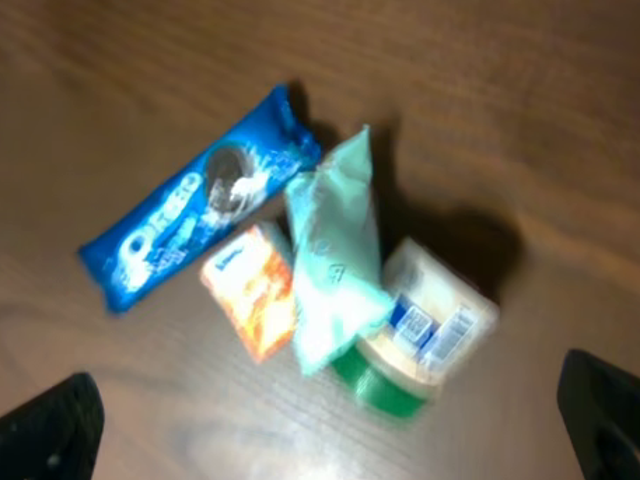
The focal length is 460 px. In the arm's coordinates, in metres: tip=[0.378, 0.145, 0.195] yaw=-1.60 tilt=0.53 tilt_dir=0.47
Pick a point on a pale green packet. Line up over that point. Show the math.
Pale green packet: pixel (343, 302)
Spot straight below the gripper: (391, 313)
Offset right in the picture ~ -0.023 m
Offset up in the picture ~ 0.004 m
Picture right, in the arm's axes = (cos(yaw), sin(yaw)) = (cos(-1.60), sin(-1.60)) = (-0.029, -1.000)
Picture up, in the arm's axes = (-sin(yaw), cos(yaw)) = (1.000, -0.029)
Move = offset right * picture right + offset up * picture up = -0.023 * (-0.029, -1.000) + 0.004 * (1.000, -0.029) = (0.005, 0.023) m
New position = tip + move = (0.378, 0.145) + (0.005, 0.023) = (0.383, 0.168) m
Distance to move = sqrt(0.005**2 + 0.023**2) = 0.024 m
Lined up before moving (within 0.02 m)? 0.024 >= 0.02, so no
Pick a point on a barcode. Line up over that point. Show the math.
Barcode: pixel (455, 328)
Spot straight below the gripper: (391, 313)
Offset right in the picture ~ 0.031 m
Offset up in the picture ~ -0.007 m
Picture right, in the arm's axes = (cos(yaw), sin(yaw)) = (cos(-1.60), sin(-1.60)) = (-0.029, -1.000)
Picture up, in the arm's axes = (-sin(yaw), cos(yaw)) = (1.000, -0.029)
Move = offset right * picture right + offset up * picture up = 0.031 * (-0.029, -1.000) + (-0.007) * (1.000, -0.029) = (-0.008, -0.031) m
New position = tip + move = (0.378, 0.145) + (-0.008, -0.031) = (0.370, 0.114) m
Distance to move = sqrt((-0.008)**2 + (-0.031)**2) = 0.032 m
Lined up before moving (within 0.02 m)? 0.032 >= 0.02, so no
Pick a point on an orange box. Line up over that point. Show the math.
Orange box: pixel (247, 270)
Spot straight below the gripper: (391, 313)
Offset right in the picture ~ -0.098 m
Offset up in the picture ~ 0.017 m
Picture right, in the arm's axes = (cos(yaw), sin(yaw)) = (cos(-1.60), sin(-1.60)) = (-0.029, -1.000)
Picture up, in the arm's axes = (-sin(yaw), cos(yaw)) = (1.000, -0.029)
Move = offset right * picture right + offset up * picture up = -0.098 * (-0.029, -1.000) + 0.017 * (1.000, -0.029) = (0.020, 0.098) m
New position = tip + move = (0.378, 0.145) + (0.020, 0.098) = (0.398, 0.243) m
Distance to move = sqrt(0.020**2 + 0.098**2) = 0.100 m
Lined up before moving (within 0.02 m)? 0.100 >= 0.02, so no
